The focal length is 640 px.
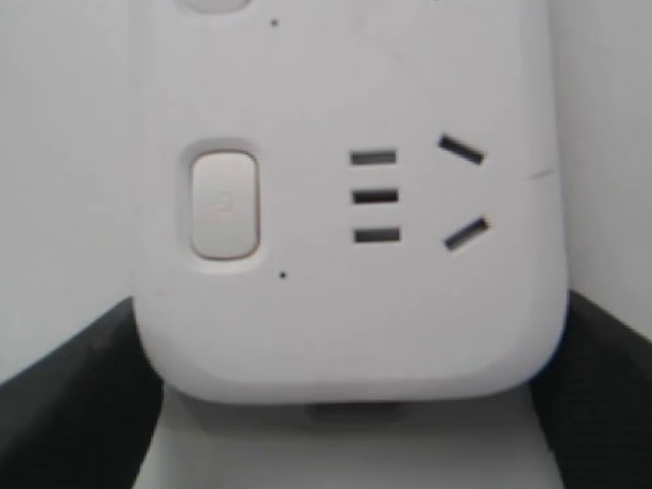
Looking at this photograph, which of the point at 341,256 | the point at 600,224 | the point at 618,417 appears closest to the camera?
the point at 618,417

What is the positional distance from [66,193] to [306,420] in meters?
0.07

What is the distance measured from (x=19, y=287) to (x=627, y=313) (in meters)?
0.12

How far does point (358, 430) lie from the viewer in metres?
0.13

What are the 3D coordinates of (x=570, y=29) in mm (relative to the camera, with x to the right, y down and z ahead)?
(49, -44, 128)

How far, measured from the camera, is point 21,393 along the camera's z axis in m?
0.09

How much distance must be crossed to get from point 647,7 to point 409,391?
9.2 centimetres

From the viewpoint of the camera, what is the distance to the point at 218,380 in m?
0.10

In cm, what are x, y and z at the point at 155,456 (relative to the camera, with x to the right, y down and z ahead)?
(-1.9, 2.3, 7.5)

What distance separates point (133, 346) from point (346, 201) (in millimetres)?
42

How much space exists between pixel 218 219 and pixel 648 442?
0.06 meters

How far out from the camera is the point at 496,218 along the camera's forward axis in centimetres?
9.5

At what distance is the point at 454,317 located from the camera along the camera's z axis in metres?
0.10

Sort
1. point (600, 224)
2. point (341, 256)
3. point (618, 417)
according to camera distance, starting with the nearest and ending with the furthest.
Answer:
point (618, 417)
point (341, 256)
point (600, 224)

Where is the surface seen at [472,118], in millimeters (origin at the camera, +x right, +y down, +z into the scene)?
(22, -19, 95)

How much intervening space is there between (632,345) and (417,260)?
0.03m

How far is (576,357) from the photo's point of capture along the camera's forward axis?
0.10m

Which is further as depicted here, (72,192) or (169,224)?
(72,192)

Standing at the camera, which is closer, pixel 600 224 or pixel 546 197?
pixel 546 197

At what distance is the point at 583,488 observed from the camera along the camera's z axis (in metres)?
0.07

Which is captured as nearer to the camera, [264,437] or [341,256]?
[341,256]

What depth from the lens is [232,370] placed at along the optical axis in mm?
98

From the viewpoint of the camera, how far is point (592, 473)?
0.06 m
